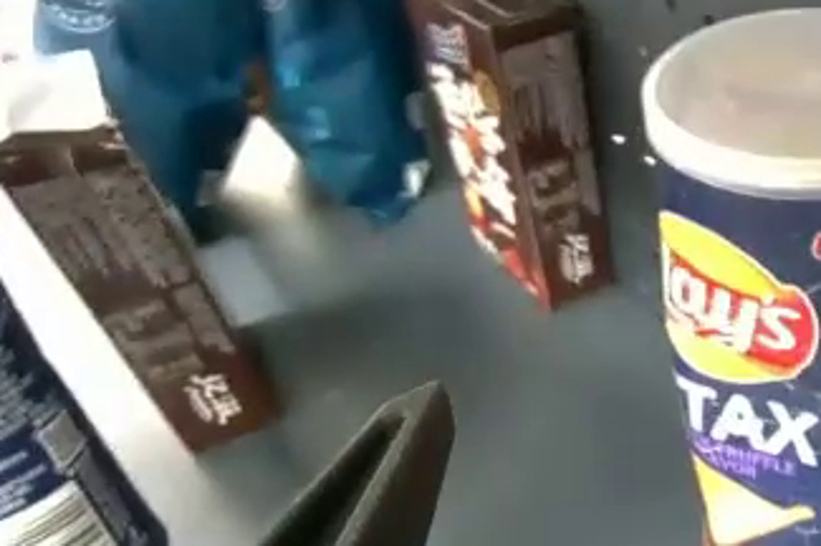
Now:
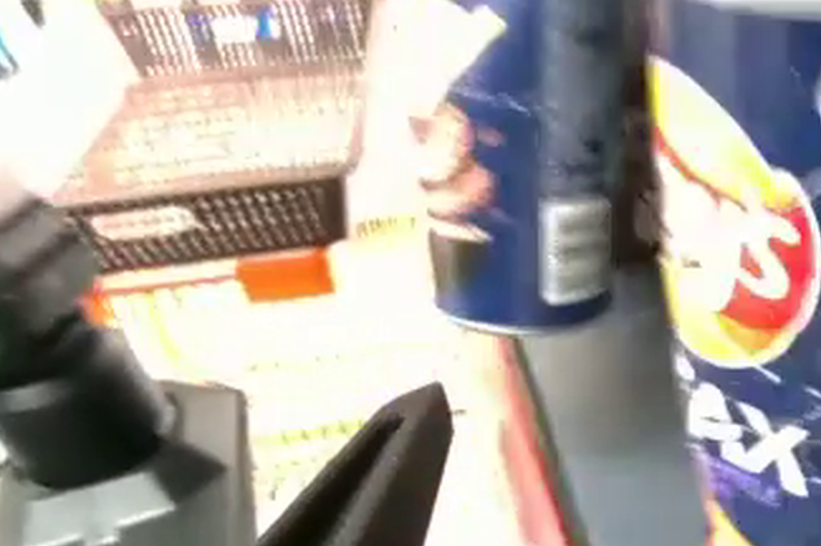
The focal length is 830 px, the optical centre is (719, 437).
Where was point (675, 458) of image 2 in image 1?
out of view
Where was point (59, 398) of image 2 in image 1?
out of view
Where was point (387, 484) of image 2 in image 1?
on the gripper
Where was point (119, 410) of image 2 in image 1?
out of view
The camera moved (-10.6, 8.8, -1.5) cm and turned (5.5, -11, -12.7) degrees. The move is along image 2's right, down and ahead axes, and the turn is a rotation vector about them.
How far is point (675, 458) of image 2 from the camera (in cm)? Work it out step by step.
Same point in image 1: out of view, so can't triangulate
Depth by eye ≈ 35.3 cm
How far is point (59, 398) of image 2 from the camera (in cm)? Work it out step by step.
Same point in image 1: out of view, so can't triangulate
Depth by eye ≈ 45.0 cm
